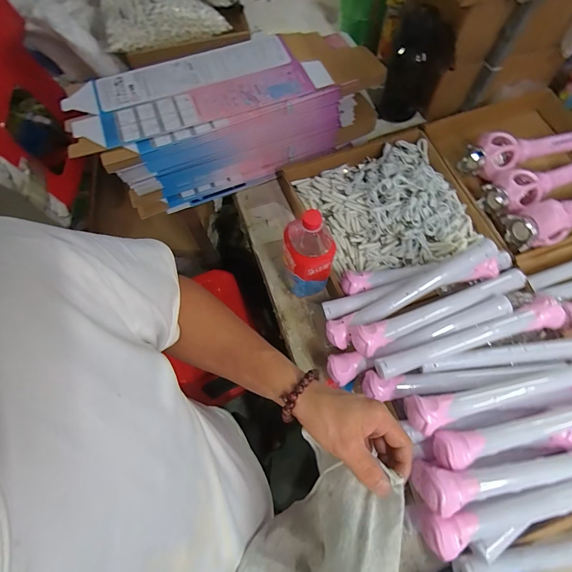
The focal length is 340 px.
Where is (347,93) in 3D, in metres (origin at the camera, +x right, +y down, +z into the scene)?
(0.128, -0.402, 0.701)

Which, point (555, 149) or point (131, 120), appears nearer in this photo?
point (131, 120)

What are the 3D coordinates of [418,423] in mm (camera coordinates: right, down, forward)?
(187, 194, 472)

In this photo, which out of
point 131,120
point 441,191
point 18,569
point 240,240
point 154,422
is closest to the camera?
point 18,569

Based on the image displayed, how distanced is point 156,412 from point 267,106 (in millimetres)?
612

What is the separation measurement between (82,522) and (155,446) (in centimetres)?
5.6

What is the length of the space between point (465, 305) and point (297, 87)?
0.518 m

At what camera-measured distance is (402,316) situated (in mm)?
565

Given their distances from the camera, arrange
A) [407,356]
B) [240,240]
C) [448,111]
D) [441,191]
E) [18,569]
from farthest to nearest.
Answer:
[240,240] → [448,111] → [441,191] → [407,356] → [18,569]

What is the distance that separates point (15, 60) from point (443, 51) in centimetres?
111.1

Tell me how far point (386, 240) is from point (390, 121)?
1.174 feet

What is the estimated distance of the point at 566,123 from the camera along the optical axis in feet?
2.728

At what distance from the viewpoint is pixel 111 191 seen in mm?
1069

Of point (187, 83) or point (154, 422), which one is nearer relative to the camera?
point (154, 422)

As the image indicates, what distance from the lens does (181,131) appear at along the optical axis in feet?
2.084

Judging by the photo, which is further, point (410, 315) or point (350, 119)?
point (350, 119)

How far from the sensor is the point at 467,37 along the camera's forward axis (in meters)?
0.674

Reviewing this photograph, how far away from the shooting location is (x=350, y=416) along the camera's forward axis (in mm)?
307

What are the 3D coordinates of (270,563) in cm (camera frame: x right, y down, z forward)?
(-1.4, 25.1, 30.3)

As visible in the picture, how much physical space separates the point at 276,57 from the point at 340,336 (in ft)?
1.952

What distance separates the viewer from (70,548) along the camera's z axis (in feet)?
0.535

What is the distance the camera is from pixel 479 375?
0.529 metres

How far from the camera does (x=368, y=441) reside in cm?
34.4
